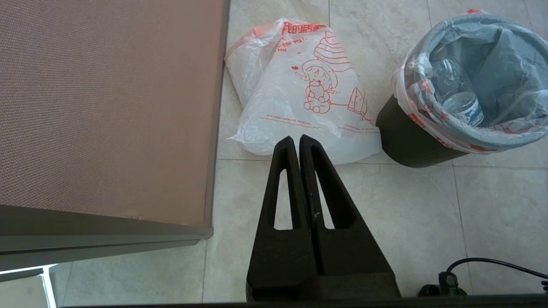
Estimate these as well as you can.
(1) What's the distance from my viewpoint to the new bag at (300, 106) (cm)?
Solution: It's about 60.6 centimetres away.
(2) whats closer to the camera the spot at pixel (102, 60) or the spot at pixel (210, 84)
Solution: The spot at pixel (102, 60), by the look of it.
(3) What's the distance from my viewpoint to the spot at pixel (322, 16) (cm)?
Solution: It's 88.0 centimetres away.
